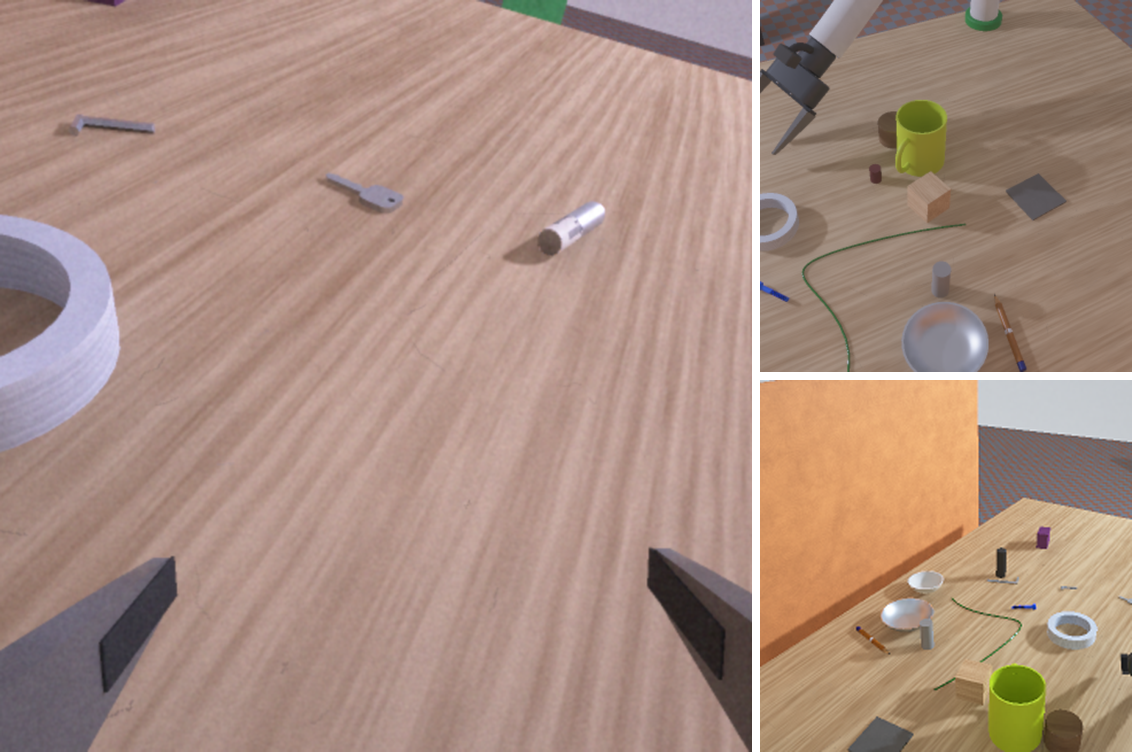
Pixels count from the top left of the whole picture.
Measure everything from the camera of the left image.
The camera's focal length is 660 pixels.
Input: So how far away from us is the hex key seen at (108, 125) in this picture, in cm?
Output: roughly 36.5 centimetres
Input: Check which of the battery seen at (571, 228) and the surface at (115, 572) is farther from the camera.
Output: the battery seen at (571, 228)
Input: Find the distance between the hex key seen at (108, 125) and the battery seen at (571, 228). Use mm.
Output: roughly 251 millimetres
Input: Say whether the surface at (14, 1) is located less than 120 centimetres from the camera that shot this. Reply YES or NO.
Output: YES
